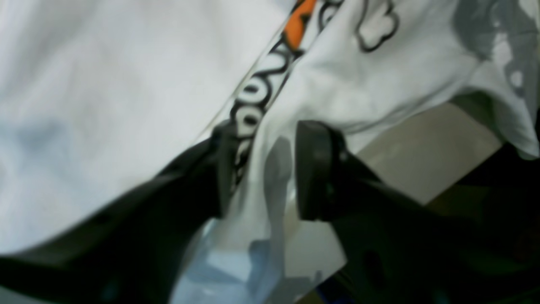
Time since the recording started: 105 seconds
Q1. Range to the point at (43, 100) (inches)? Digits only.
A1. 5.0

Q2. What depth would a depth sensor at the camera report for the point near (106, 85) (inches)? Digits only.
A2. 5.3

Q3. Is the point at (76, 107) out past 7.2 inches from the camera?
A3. Nope.

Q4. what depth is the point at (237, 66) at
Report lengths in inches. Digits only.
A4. 6.0

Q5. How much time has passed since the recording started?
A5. 105 seconds have passed since the recording started.

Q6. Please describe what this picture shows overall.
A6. Two dark, blurry gripper fingers reach in from the bottom of the picture toward a piece of white, wrinkled fabric. The fabric has a printed band with black and white shapes and an orange patch, plus a dark outline design near the top. A pale surface and a dark area can be seen on the right.

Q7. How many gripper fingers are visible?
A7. There are two gripper fingers visible.

